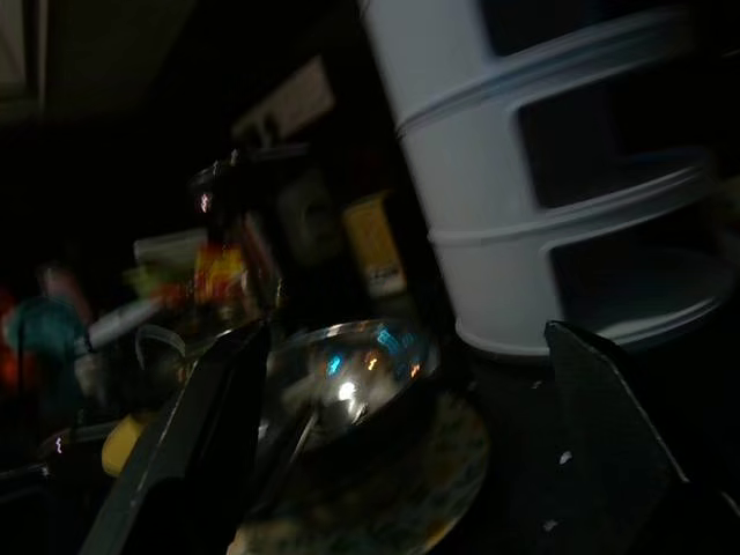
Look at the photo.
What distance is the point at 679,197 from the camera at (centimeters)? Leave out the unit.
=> 31.5
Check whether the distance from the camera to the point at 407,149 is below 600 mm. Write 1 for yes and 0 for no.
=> 1
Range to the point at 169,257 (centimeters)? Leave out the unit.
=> 118.3
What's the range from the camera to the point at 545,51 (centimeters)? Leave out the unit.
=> 30.8
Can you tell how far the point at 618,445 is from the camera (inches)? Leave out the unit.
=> 3.1
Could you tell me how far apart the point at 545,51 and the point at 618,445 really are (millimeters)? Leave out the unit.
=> 294
